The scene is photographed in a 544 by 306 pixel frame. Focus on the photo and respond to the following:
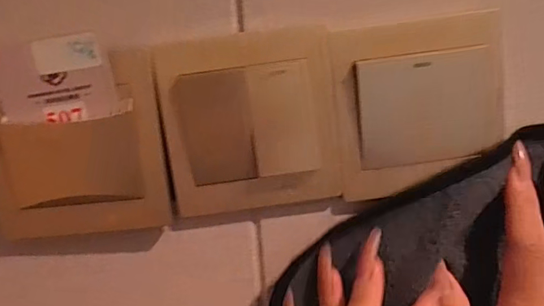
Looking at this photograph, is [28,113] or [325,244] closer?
[28,113]

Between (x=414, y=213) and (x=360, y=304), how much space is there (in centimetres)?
5.5

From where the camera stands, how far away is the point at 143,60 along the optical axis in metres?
0.213

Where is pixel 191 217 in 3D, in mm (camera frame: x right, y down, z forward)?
(-42, 34, 233)

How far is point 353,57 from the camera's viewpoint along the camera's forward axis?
0.225 metres

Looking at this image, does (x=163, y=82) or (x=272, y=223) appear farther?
(x=272, y=223)

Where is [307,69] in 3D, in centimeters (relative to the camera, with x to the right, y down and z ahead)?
(1.7, -4.1, 22.4)

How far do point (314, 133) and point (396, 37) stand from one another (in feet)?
0.201

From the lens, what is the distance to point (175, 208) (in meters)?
0.230

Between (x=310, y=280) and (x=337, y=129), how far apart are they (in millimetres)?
85

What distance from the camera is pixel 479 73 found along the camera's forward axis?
229mm

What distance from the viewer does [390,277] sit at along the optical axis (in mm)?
240

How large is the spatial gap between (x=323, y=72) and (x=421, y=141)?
62 mm

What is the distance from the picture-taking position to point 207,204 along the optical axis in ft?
0.765

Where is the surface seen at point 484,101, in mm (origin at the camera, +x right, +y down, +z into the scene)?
(107, -26, 233)

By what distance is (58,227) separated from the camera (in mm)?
227

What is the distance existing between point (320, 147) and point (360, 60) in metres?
0.047

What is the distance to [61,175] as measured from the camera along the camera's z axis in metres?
0.220

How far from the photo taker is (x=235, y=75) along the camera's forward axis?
8.66 inches

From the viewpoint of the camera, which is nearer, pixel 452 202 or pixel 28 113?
pixel 28 113
